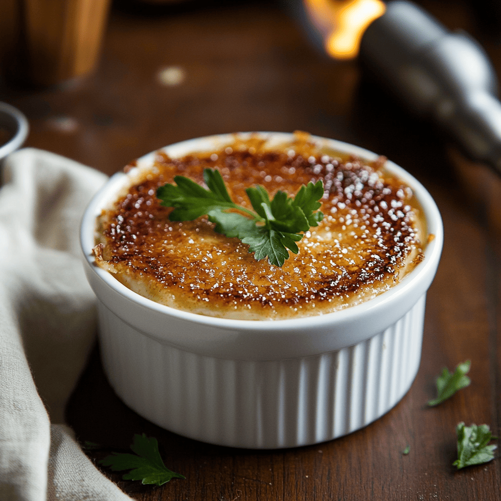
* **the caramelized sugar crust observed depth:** 0.256 m.
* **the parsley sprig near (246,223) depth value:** 0.265 m.
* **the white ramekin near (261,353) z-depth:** 0.241 m.
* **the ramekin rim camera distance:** 0.238 m.
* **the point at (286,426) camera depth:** 0.255 m.
